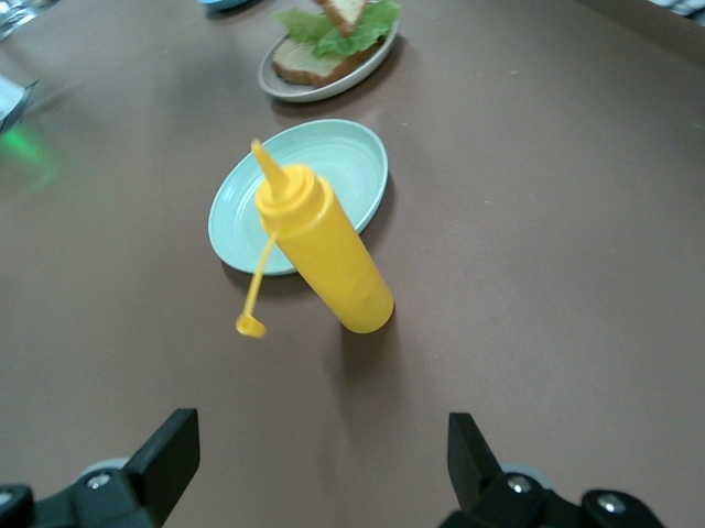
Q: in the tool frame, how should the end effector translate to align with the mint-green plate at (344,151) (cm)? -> 0.2 cm to the right / 14.7 cm up
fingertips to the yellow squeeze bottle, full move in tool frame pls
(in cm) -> 1.6 cm to the left / 7.7 cm up / 7.7 cm forward
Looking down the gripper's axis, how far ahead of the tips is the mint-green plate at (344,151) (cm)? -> Approximately 31.0 cm
